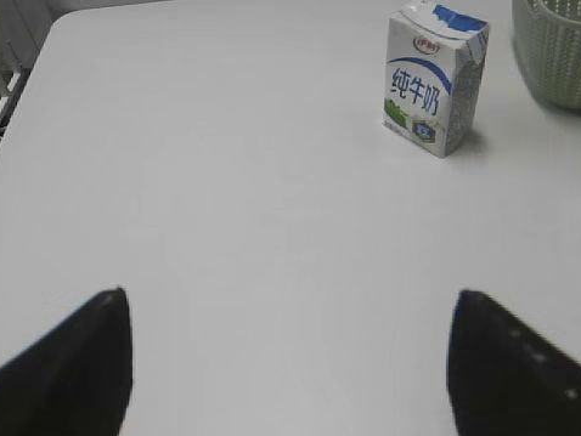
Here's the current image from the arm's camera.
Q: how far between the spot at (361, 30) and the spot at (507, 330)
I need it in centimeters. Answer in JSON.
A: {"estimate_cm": 54.7}
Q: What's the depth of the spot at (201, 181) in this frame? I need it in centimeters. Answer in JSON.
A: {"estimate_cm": 47.6}
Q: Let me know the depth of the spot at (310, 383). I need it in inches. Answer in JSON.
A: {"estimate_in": 14.3}
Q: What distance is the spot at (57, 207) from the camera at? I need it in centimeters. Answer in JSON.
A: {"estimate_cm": 46.3}
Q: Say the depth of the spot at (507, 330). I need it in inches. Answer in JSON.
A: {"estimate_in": 4.0}
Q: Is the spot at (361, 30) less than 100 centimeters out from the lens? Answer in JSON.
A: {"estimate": true}
